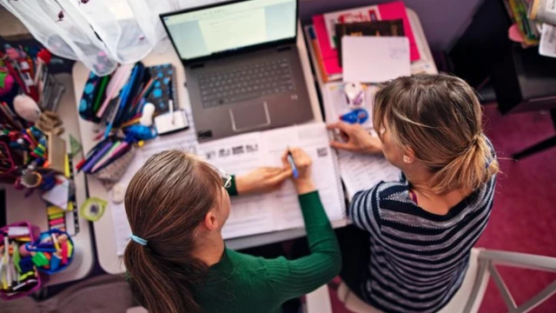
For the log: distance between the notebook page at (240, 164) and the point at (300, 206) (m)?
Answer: 0.21
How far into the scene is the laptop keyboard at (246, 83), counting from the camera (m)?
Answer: 1.48
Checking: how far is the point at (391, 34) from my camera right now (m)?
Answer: 1.54
